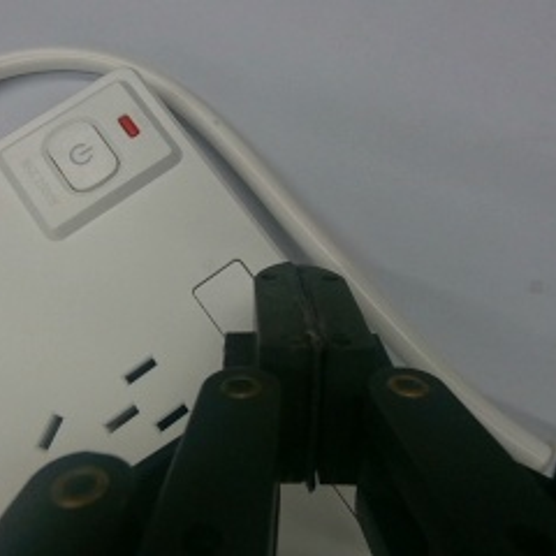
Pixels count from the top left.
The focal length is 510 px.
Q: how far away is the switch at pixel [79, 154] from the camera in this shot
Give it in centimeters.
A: 12 centimetres
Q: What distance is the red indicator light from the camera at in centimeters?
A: 13 centimetres
